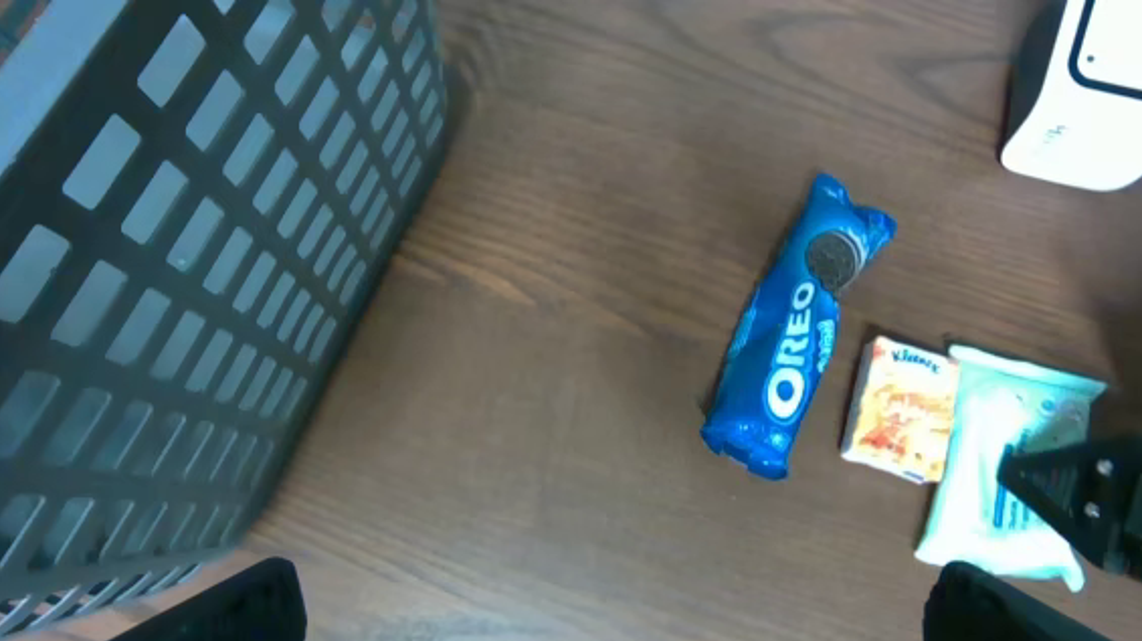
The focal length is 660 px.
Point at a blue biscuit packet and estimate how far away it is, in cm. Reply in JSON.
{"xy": [779, 352], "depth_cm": 37.9}
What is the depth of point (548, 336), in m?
0.41
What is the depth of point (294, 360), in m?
0.34
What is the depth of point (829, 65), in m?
0.47
